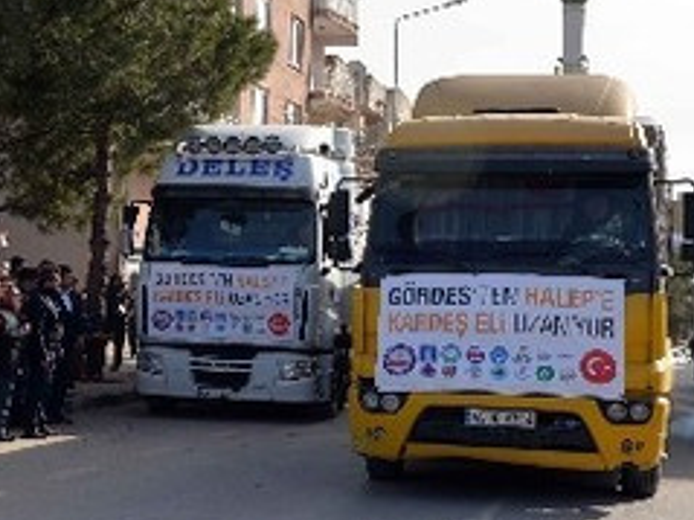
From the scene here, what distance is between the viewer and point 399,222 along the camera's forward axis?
14638 mm

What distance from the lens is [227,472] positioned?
16.2m

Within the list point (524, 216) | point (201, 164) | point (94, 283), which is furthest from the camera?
point (94, 283)

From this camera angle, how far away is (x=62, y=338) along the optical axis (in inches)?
808

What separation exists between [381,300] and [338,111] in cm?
4507

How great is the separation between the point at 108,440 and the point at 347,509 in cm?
604

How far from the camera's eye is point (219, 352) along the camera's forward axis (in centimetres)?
2172

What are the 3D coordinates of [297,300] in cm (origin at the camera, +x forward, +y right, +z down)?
(2162, -59, 48)

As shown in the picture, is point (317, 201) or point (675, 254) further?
point (317, 201)

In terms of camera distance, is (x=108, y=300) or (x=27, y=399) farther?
(x=108, y=300)

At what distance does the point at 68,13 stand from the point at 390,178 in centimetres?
883

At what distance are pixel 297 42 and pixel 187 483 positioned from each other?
39.2 metres

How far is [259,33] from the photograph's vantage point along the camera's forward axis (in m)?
28.7

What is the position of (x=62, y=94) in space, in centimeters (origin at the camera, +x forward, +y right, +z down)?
(2320, -364, -212)

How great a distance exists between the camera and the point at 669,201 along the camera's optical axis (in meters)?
15.8

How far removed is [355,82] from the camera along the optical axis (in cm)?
6183

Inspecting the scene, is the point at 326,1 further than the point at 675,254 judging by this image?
Yes

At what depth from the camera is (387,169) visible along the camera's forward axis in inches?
584

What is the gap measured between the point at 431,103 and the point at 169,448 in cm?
439

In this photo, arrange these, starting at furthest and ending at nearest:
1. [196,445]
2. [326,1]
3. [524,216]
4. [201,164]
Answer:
[326,1] → [201,164] → [196,445] → [524,216]

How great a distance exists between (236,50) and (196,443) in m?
9.78

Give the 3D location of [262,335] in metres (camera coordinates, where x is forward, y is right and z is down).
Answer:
(21.61, -1.00, 0.90)

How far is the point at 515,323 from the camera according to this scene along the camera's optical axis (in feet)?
46.2
